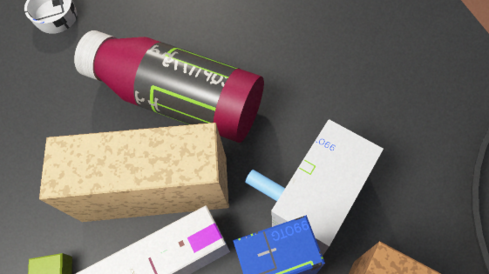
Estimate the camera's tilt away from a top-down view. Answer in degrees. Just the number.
23
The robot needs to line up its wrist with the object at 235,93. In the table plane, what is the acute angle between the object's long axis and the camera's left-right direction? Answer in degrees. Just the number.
23
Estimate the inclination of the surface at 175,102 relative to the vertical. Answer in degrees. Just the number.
36
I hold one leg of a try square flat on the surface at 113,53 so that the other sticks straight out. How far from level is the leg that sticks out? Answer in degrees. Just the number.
67
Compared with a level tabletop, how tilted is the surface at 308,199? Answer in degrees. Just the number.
0
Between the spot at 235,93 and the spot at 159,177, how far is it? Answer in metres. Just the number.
0.06
